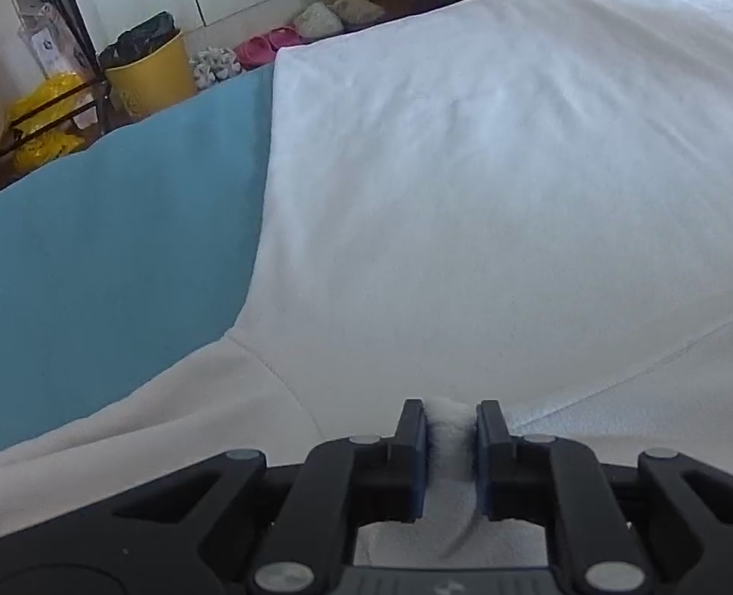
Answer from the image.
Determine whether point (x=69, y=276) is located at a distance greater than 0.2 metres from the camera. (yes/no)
Yes
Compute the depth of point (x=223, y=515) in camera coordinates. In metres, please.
0.078 metres
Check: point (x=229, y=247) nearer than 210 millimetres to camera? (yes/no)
No
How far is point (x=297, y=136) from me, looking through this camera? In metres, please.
0.355 metres
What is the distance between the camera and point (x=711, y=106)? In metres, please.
0.286 metres
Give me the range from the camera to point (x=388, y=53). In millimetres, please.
418 millimetres
